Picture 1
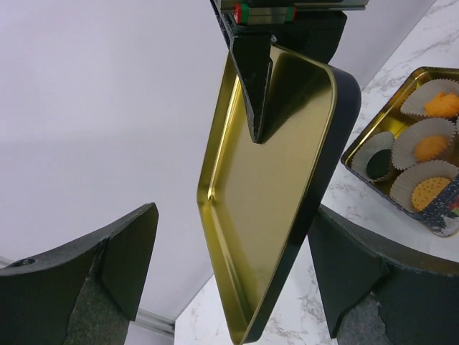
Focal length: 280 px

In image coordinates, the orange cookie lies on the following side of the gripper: right.
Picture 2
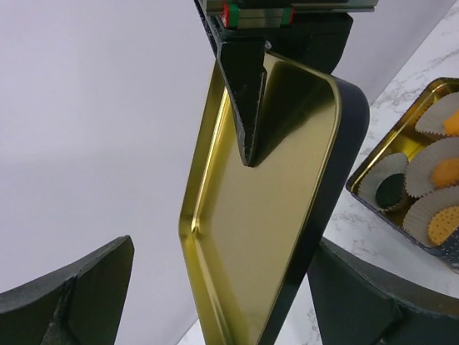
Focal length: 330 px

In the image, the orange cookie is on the right.
